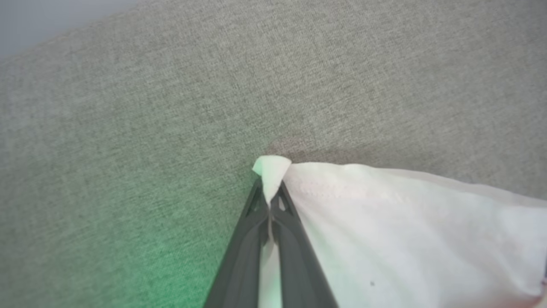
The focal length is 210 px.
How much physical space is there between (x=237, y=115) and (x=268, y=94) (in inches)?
0.87

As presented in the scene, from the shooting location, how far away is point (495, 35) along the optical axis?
0.131m

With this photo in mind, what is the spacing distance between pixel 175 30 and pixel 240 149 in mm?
79

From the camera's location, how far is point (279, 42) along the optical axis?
0.412ft

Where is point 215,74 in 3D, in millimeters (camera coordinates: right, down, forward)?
(-33, -43, 122)

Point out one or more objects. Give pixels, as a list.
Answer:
- white sleeve (384,231)

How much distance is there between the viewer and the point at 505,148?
0.413ft

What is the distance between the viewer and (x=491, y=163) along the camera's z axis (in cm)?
12.5

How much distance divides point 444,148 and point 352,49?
8.2cm

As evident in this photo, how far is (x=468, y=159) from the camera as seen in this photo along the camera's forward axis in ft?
0.411

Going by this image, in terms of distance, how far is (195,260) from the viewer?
11.4 centimetres

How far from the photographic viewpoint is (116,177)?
113 millimetres

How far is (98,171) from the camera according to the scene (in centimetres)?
11.3

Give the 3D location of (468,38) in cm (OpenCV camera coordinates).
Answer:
(12.9, -7.3, 13.1)

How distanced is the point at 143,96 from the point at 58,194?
7.0 centimetres
